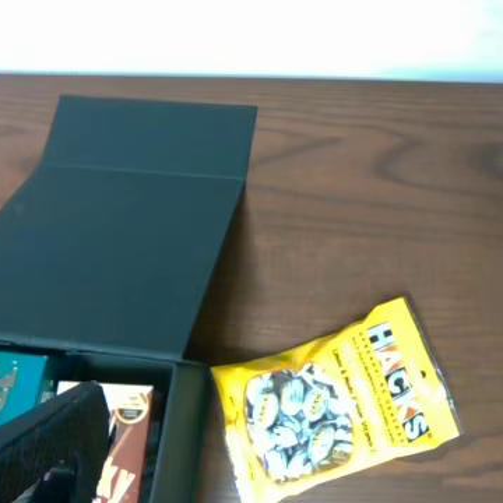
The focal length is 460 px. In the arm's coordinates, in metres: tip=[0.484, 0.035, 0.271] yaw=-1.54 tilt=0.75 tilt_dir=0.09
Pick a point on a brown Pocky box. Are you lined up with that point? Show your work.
Brown Pocky box: at (127, 397)
Going straight down, the gripper lands at: (340, 402)
Error right in the image ≈ -0.160 m
Error up in the image ≈ 0.002 m
Image right, in the arm's axes = (cos(yaw), sin(yaw)) = (cos(-1.54), sin(-1.54)) = (0.031, -1.000)
Image up, in the arm's axes = (-sin(yaw), cos(yaw)) = (1.000, 0.031)
Move = error right × image right + error up × image up = -0.160 × (0.031, -1.000) + 0.002 × (1.000, 0.031) = (-0.003, 0.160) m
Goal = tip + move = (0.484, 0.035) + (-0.003, 0.160) = (0.481, 0.195) m
Length of the move = √((-0.003)² + 0.160²) = 0.160 m
Lined up (within 0.02 m)? 0.160 ≥ 0.02, so no
